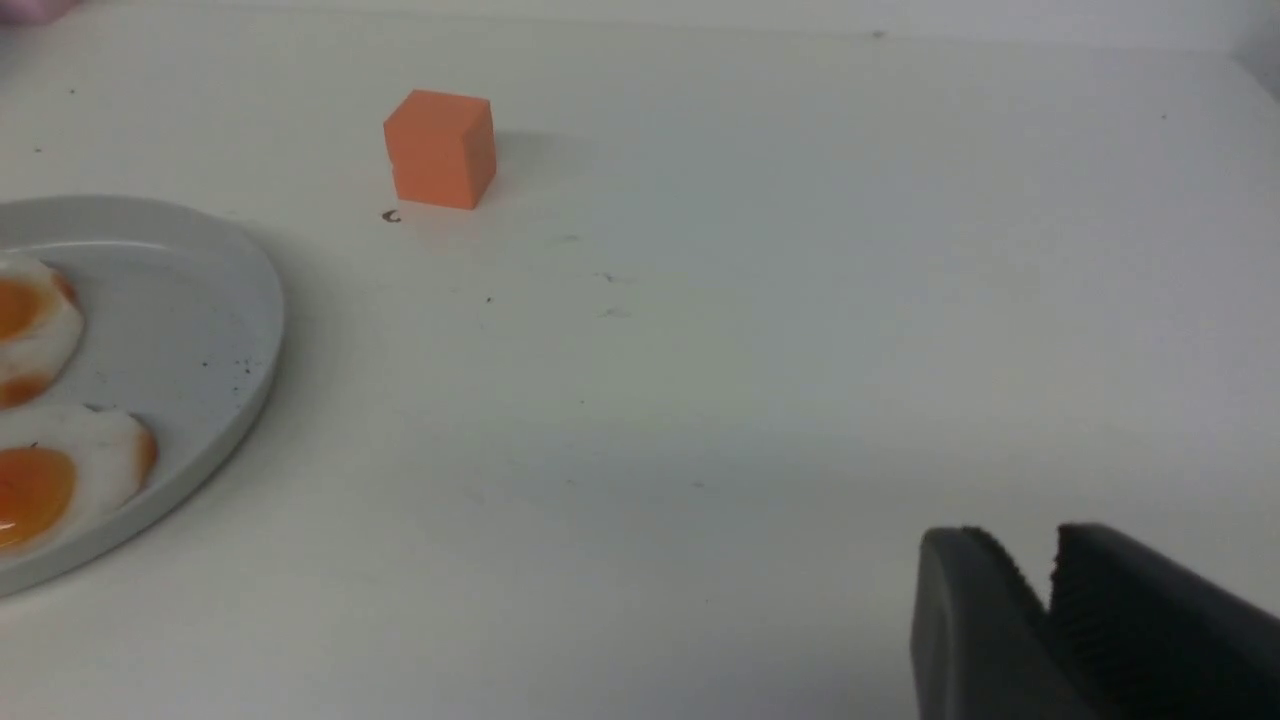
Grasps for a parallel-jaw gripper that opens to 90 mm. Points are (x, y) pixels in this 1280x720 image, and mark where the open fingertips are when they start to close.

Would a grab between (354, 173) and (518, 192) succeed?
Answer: Yes

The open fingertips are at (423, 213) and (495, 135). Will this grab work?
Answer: Yes

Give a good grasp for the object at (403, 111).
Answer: [[382, 159], [508, 179]]

